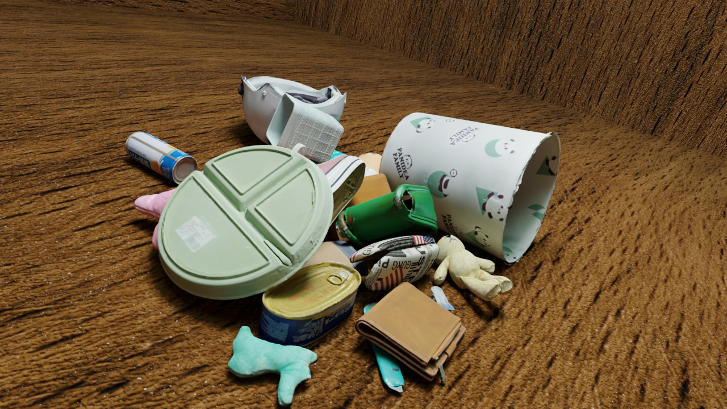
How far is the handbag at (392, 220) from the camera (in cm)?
77.4
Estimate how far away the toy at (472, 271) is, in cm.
77.0
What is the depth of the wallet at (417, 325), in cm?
62.9
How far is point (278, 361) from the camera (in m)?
0.520
